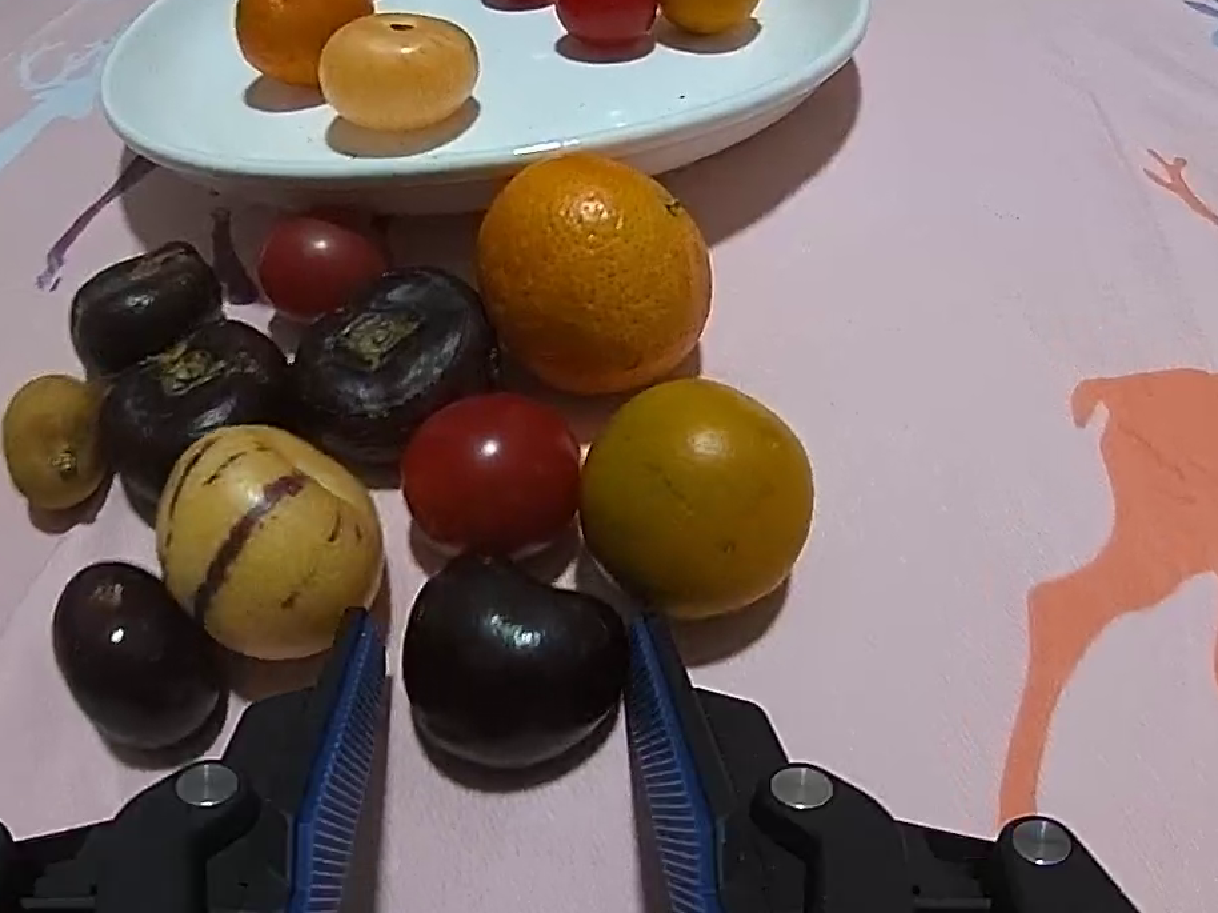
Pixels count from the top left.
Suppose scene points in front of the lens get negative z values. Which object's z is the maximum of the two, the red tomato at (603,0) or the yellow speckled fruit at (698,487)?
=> The yellow speckled fruit.
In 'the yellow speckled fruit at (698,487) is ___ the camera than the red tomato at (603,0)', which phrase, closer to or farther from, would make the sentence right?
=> Closer to.
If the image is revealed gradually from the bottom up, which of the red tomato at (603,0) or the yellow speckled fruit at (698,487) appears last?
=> The red tomato.
